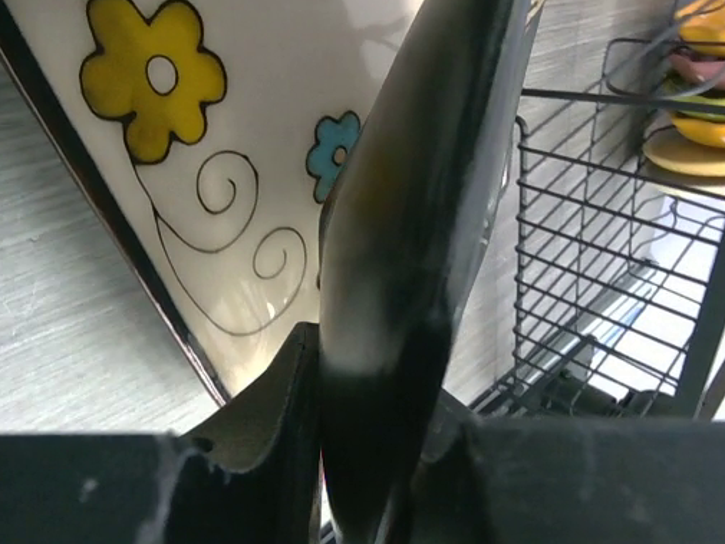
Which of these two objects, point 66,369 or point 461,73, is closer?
point 461,73

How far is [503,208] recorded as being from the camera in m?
0.400

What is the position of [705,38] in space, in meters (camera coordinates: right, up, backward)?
(0.256, 0.175, -0.415)

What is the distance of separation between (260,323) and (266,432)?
0.509 ft

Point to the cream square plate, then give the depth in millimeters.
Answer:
(230,135), 189 millimeters

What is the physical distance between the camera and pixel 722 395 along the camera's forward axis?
0.499 metres

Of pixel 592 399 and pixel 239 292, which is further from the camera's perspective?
pixel 592 399

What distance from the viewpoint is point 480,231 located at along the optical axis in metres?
0.072

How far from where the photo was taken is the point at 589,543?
1.19 inches

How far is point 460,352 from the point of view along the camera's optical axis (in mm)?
435

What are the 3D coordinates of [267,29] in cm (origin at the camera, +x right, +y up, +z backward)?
(-3.1, 8.0, -18.5)

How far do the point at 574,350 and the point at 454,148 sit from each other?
0.608 meters

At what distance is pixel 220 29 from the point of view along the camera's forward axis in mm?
172

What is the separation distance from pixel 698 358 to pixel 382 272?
0.302 meters

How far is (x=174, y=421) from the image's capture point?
25.0cm

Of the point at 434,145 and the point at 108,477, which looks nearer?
the point at 108,477

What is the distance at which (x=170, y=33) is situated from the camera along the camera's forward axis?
0.160m

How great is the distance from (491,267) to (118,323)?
282 millimetres
